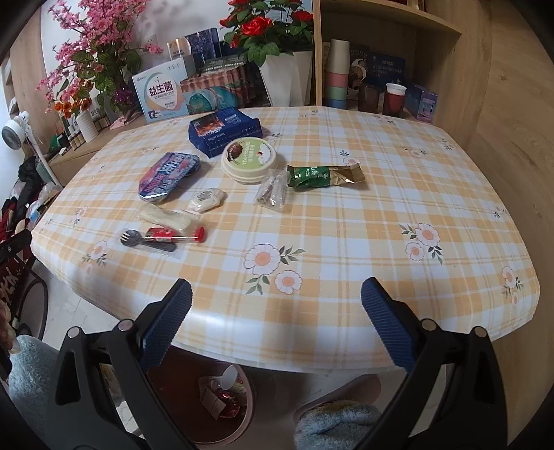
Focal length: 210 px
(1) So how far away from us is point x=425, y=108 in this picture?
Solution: Roughly 51.5 cm.
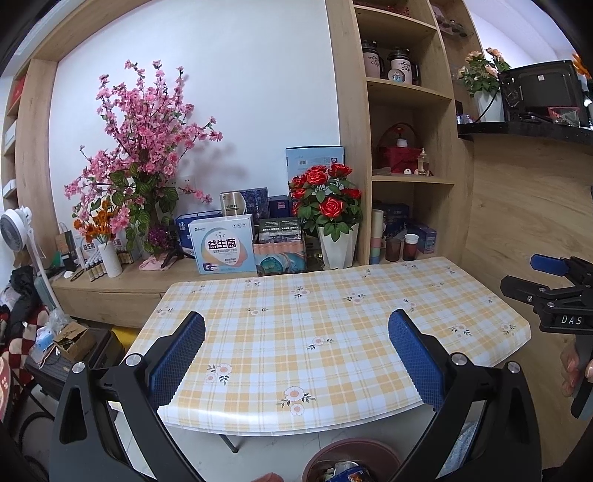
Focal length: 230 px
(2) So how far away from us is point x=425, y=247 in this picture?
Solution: Roughly 98.3 cm.
